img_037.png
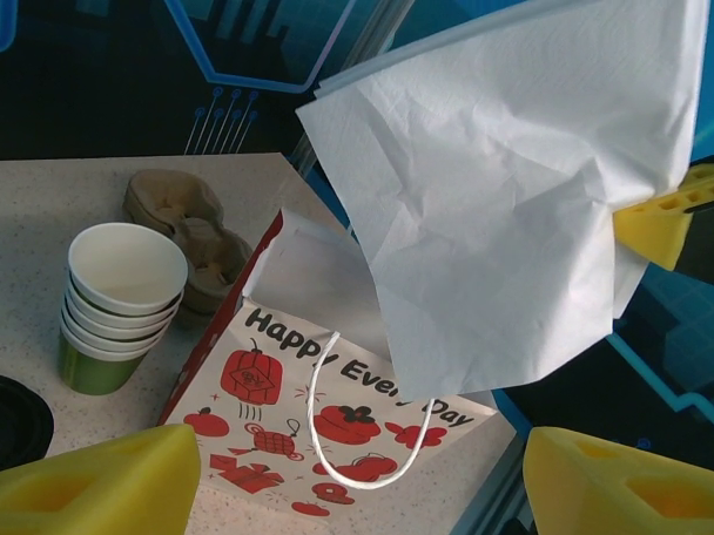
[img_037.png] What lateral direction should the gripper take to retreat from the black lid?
right

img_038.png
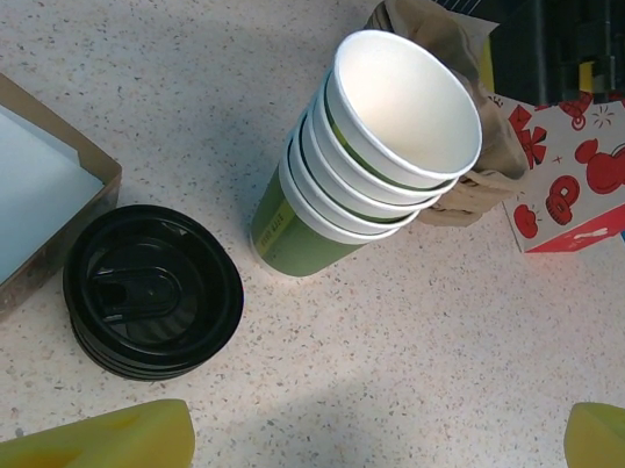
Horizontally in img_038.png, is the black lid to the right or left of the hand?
left

